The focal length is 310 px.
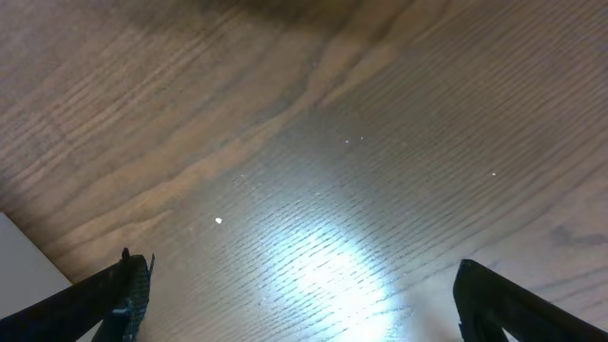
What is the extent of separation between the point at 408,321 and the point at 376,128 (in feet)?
0.546

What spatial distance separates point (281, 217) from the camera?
0.780ft

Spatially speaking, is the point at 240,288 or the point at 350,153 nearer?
the point at 350,153

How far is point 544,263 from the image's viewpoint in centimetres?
24.6

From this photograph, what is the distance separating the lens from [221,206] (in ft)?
0.775

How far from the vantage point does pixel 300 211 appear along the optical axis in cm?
23.6

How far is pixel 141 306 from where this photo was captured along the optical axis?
9.1 cm

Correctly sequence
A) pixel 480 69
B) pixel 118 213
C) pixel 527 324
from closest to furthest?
pixel 527 324 → pixel 480 69 → pixel 118 213

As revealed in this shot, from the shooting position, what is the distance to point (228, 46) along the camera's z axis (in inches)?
8.26

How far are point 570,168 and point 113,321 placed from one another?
0.961ft

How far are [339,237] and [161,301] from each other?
159mm

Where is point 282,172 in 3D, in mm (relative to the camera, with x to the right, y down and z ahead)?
(-14, 2, 230)

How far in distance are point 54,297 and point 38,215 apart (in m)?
0.232

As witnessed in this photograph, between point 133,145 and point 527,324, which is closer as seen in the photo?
point 527,324

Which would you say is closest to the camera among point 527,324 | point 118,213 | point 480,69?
point 527,324

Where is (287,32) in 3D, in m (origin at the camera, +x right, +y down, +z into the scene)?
(-0.009, -0.092, 0.208)

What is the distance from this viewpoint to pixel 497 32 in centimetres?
20.6

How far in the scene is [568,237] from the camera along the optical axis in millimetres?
240

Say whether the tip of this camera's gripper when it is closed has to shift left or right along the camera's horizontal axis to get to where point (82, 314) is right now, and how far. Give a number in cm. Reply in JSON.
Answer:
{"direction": "left", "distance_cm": 4.8}

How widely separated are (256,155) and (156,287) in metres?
0.141

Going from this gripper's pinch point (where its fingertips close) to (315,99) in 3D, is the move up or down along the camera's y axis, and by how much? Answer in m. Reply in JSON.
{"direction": "up", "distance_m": 0.084}

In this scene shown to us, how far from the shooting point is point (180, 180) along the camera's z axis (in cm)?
23.2

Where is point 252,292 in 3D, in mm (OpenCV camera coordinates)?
(-40, 101, 253)

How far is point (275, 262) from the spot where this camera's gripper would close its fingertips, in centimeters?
15.8

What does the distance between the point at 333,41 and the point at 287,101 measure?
5.1 centimetres

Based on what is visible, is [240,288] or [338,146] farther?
[240,288]

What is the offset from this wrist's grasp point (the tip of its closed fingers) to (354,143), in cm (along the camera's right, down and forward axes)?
(3.9, -5.4, 12.9)
